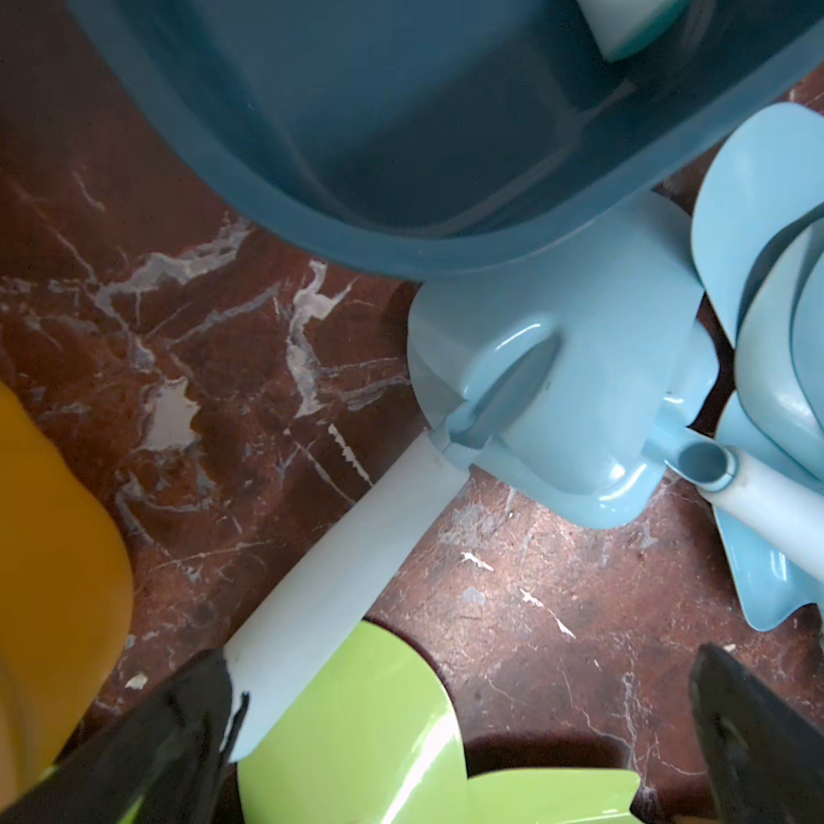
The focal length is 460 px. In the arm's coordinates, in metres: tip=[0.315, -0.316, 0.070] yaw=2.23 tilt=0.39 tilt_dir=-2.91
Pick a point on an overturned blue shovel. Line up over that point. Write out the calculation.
Overturned blue shovel: at (557, 399)
Going straight down, the gripper lands at: (430, 553)
Offset right in the picture: about 0.032 m
Offset up in the picture: about 0.049 m
Picture right, in the arm's axes = (cos(yaw), sin(yaw)) = (cos(2.23), sin(2.23)) = (-0.612, 0.790)
Picture up, in the arm's axes = (-sin(yaw), cos(yaw)) = (-0.790, -0.612)
Move = offset right * picture right + offset up * picture up = 0.032 * (-0.612, 0.790) + 0.049 * (-0.790, -0.612) = (-0.058, -0.005) m
New position = tip + move = (0.315, -0.316) + (-0.058, -0.005) = (0.257, -0.321) m
Length of the move = sqrt((-0.058)^2 + (-0.005)^2) = 0.058 m
Lined up already (within 0.02 m)? 0.058 >= 0.02, so no
